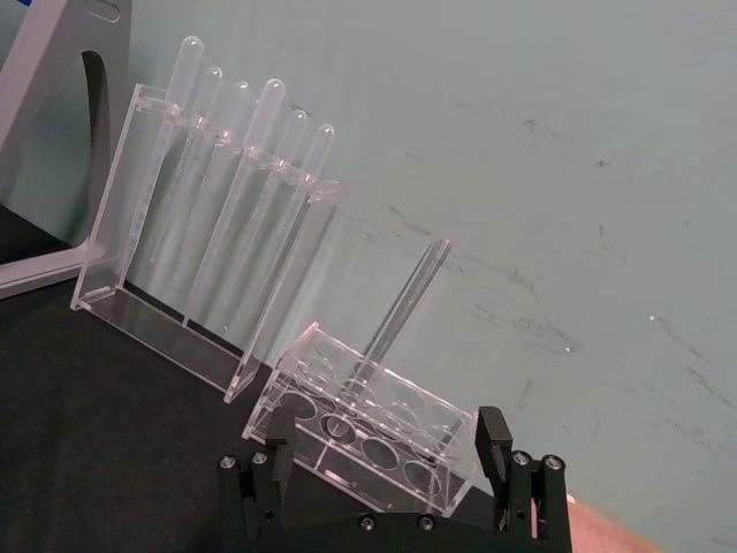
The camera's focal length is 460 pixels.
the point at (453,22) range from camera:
0.317 metres
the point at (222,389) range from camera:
0.356 metres
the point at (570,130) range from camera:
0.315 metres
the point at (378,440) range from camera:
0.373 metres
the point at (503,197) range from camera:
0.337 metres
